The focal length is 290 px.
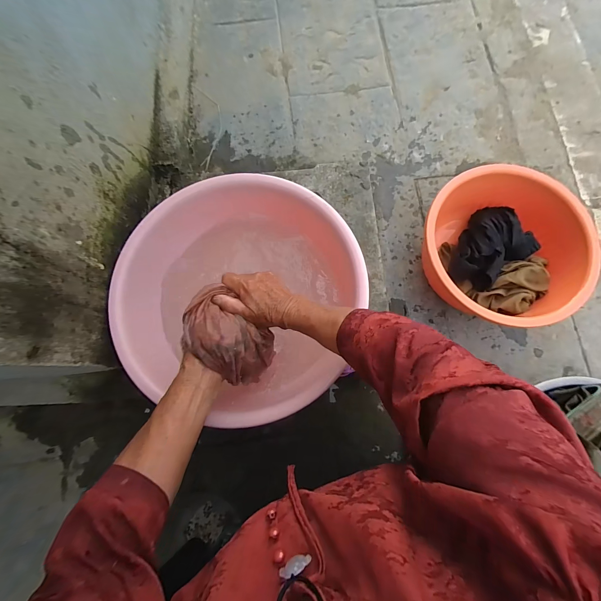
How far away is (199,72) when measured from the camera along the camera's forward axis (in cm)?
86.3

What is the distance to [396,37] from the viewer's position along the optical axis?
35.00 inches

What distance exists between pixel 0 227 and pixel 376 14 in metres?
1.16

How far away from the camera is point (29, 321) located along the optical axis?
35.9 cm

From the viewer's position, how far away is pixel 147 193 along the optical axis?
679 millimetres

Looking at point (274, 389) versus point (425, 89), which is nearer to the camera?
point (274, 389)

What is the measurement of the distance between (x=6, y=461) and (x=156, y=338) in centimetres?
54.0

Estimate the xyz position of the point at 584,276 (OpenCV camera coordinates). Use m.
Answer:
(0.585, -0.050, 0.595)

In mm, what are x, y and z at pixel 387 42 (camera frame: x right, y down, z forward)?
(266, -788, 883)

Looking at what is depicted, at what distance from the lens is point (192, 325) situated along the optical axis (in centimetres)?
39.2

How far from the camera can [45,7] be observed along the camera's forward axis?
42.2 cm

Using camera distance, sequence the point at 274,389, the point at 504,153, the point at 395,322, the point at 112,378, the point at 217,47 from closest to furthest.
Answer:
the point at 395,322 → the point at 274,389 → the point at 112,378 → the point at 504,153 → the point at 217,47

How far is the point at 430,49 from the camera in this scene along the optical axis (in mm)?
880

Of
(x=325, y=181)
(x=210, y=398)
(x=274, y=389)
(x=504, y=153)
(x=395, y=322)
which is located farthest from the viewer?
(x=504, y=153)

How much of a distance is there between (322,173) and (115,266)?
1.672 ft

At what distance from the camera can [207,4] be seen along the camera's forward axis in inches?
35.99

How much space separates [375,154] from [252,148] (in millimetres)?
341

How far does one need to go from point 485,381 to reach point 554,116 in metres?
1.00

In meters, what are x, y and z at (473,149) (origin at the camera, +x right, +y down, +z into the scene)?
(0.478, -0.418, 0.796)

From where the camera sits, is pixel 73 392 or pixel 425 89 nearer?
pixel 73 392

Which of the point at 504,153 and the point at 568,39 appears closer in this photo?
the point at 504,153

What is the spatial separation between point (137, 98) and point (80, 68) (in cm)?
20.2

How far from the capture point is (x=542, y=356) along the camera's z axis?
2.224 feet
